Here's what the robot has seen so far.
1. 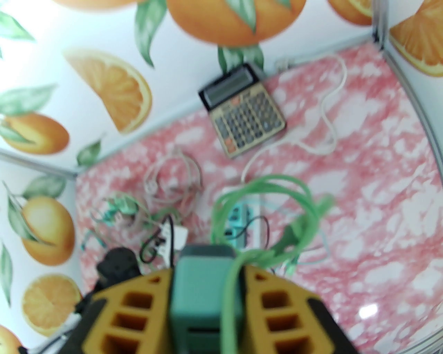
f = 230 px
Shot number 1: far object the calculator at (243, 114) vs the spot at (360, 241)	calculator at (243, 114)
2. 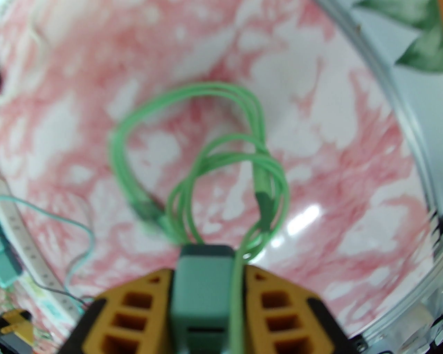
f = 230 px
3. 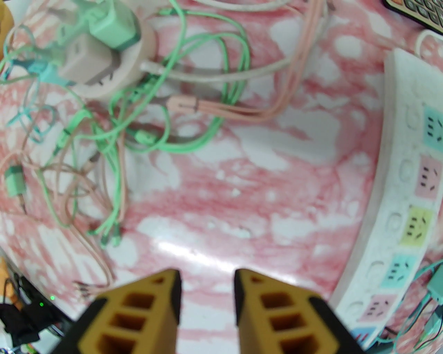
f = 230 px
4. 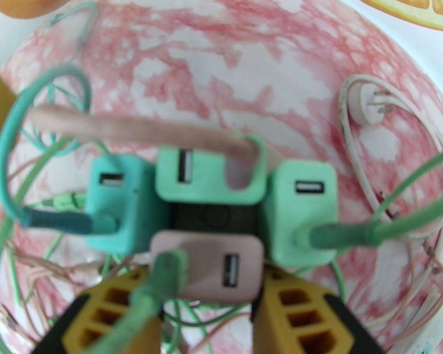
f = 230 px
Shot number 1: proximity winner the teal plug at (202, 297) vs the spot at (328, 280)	teal plug at (202, 297)
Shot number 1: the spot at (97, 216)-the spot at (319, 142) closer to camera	spot at (319, 142)
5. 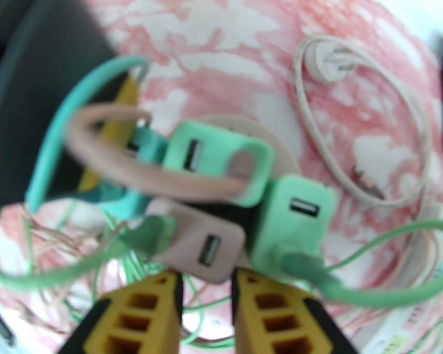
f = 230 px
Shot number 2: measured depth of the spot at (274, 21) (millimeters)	144
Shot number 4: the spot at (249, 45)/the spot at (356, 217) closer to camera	spot at (356, 217)
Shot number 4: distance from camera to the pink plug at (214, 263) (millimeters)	73
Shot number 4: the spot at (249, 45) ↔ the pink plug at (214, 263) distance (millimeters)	187
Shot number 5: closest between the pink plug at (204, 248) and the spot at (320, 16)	pink plug at (204, 248)
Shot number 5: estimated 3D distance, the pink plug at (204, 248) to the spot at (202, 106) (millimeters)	118
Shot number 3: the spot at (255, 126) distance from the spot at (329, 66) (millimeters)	87
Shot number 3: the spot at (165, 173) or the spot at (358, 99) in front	spot at (358, 99)
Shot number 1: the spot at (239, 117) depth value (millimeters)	489
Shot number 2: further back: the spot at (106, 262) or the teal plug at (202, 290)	spot at (106, 262)
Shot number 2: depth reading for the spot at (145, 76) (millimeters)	165
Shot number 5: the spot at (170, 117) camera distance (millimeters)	172
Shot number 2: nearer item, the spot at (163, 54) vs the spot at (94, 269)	spot at (163, 54)
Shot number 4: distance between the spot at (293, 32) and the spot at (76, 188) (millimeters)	247
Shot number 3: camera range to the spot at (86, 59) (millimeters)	143
